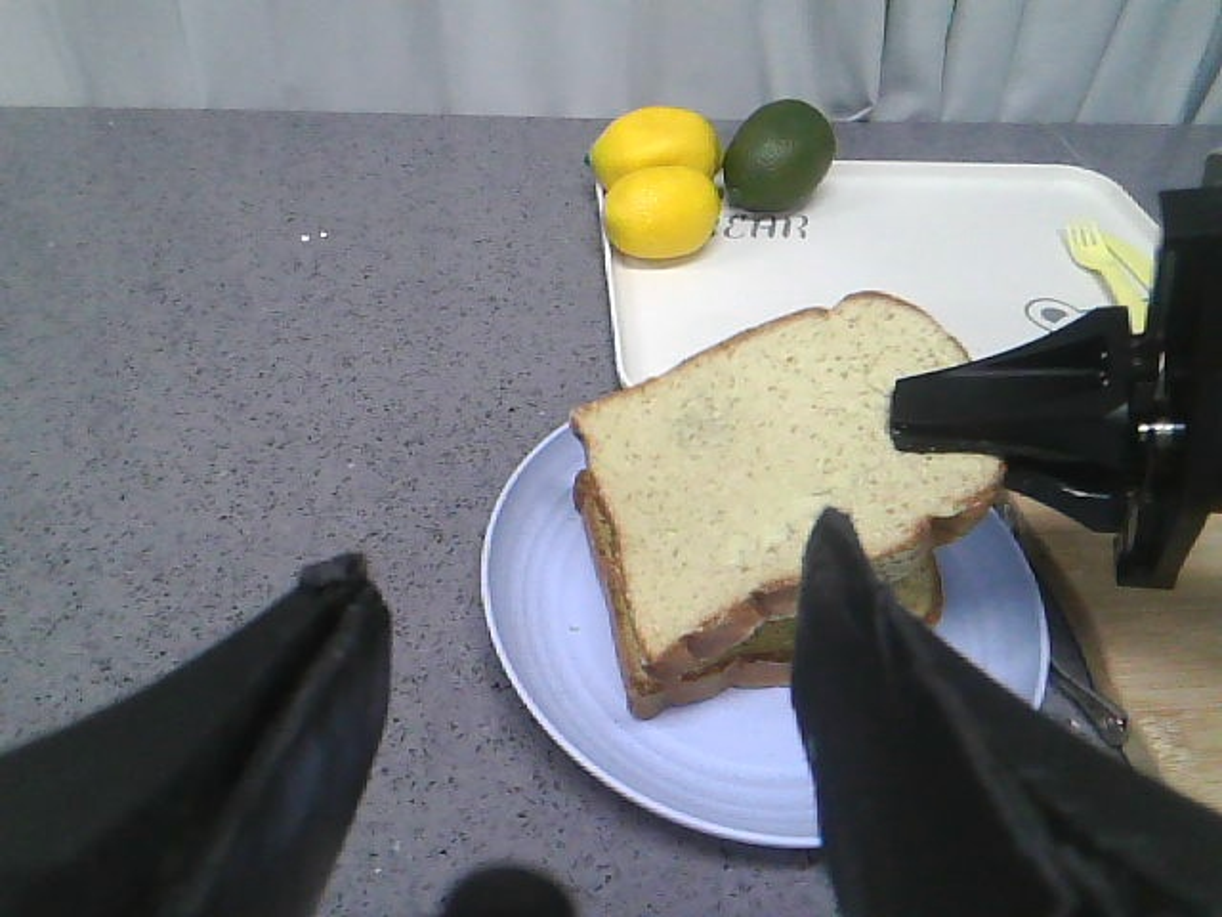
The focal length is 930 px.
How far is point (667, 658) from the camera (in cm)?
32.4
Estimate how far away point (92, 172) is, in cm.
64.1
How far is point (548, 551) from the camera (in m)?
0.41
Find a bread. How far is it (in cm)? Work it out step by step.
Position in the image: (718, 457)
Opposite edges: (595, 558), (929, 454)
Size in pixels = √((929 − 595)² + (558 − 454)²) = 350 px
True size ≈ 13.8 cm
Distance = focal length × true size ÷ size in pixels = 930 × 13.8 ÷ 350 = 36.7 cm
